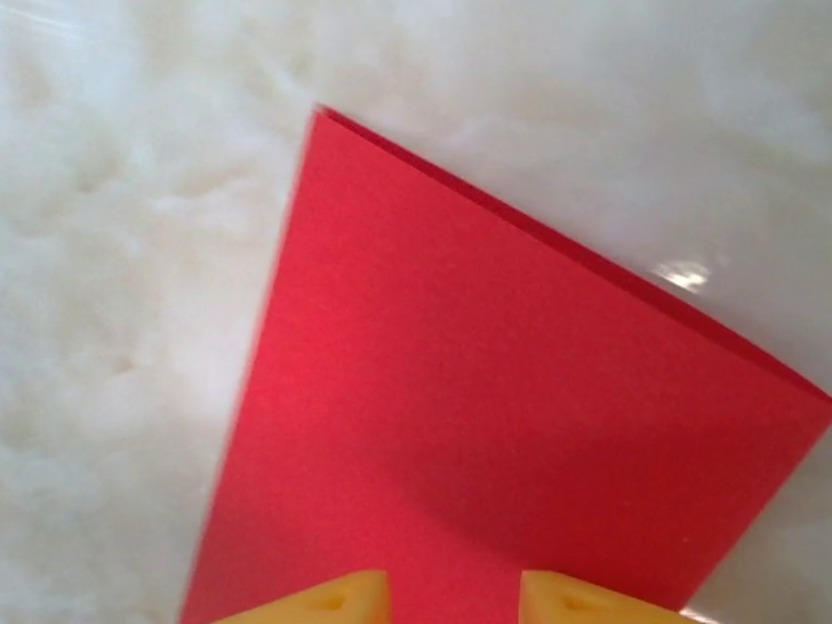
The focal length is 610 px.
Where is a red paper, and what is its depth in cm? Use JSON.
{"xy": [480, 405], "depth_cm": 10.3}
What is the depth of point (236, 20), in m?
0.112
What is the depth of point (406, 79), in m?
0.099
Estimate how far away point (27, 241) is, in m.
0.161
